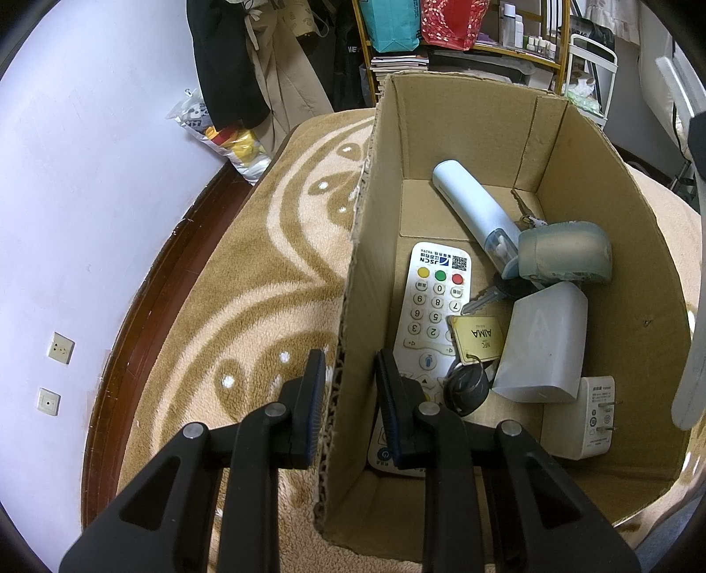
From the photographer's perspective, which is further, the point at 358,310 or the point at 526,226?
the point at 526,226

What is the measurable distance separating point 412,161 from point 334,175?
0.336 ft

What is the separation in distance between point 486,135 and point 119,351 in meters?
1.135

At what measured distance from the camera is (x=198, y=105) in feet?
2.125

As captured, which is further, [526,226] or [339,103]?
[339,103]

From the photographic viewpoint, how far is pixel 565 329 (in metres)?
0.104

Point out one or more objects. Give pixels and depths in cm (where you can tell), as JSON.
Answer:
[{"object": "yellow tag", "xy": [478, 336], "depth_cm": 14.6}, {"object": "cardboard box", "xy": [462, 128], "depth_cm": 17.2}, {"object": "white block", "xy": [546, 344], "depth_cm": 11.0}, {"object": "grey-green case", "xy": [565, 251], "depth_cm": 10.1}, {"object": "white plug adapter", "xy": [586, 418]}, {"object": "white remote", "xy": [430, 308], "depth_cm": 15.7}]

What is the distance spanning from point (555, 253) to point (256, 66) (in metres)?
0.911

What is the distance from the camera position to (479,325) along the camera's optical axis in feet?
0.494

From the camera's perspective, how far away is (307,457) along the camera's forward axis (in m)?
0.063

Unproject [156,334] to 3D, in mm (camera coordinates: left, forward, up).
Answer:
(684, 787, -165)

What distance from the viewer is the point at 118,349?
69.9cm

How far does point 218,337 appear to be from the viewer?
8.45 inches

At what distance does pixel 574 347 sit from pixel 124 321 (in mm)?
1113

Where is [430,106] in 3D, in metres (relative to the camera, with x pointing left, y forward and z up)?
(-0.060, 0.162, 0.134)

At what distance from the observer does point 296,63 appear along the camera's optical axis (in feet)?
2.085

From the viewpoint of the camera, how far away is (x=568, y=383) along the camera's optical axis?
92 mm

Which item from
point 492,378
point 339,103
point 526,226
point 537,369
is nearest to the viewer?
point 537,369
